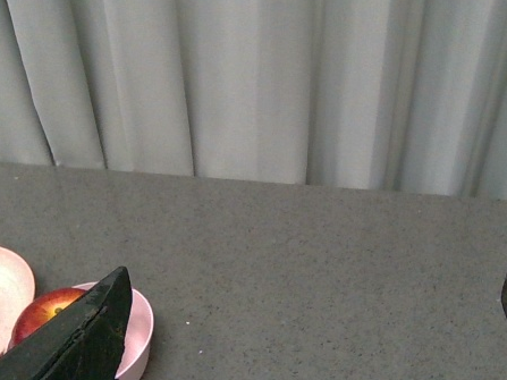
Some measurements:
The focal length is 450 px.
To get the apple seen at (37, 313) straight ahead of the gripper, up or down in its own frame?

Down

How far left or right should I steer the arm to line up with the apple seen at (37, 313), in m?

Left 0.20 metres

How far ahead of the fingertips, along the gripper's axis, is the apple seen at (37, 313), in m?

Around 0.18 metres

